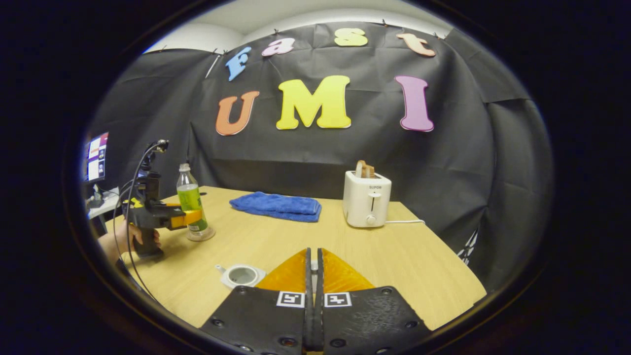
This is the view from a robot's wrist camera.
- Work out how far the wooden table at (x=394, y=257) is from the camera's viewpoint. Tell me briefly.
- 11.6 in.
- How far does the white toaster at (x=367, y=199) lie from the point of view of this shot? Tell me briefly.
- The camera is 17.0 in from the white toaster at (x=367, y=199).
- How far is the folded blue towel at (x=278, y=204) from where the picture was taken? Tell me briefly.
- Roughly 23.0 in from the viewpoint.
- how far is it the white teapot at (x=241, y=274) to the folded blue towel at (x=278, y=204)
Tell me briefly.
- Just about 15.9 in.
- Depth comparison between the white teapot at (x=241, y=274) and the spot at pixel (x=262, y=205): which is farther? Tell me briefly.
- Farther: the spot at pixel (x=262, y=205)
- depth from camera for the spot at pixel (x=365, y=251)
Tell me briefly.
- Somewhere near 13.2 in.
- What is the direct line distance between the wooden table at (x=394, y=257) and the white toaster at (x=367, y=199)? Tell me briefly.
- Approximately 7.9 in.
